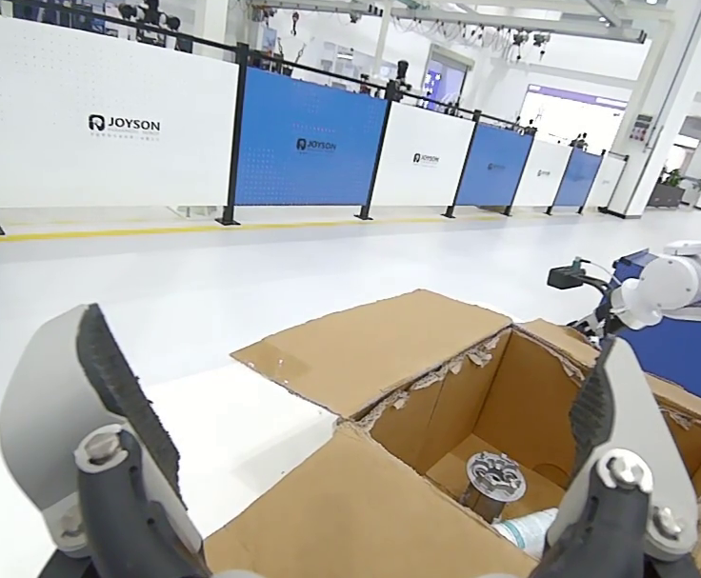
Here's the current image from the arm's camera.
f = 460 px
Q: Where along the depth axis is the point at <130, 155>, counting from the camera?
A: 2.73 metres
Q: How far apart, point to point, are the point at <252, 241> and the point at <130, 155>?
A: 0.89 metres
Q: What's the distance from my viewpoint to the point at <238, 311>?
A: 2.21 metres
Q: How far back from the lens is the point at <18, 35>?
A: 2.17 metres
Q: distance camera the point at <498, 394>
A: 0.52 metres
